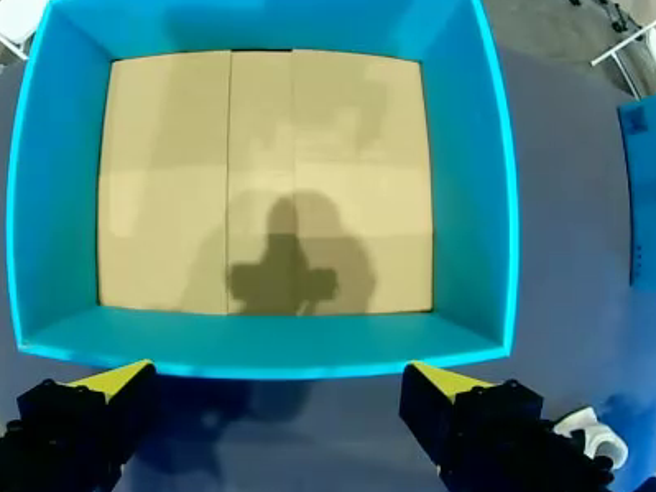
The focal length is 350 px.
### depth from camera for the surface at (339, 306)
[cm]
About 34.5 centimeters

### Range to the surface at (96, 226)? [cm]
About 30.7 centimeters

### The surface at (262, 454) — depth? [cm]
About 34.4 centimeters

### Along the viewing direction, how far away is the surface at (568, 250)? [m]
About 0.393 meters

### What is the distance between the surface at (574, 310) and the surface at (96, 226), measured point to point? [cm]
About 61.4 centimeters

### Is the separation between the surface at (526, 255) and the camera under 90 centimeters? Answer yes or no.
Yes

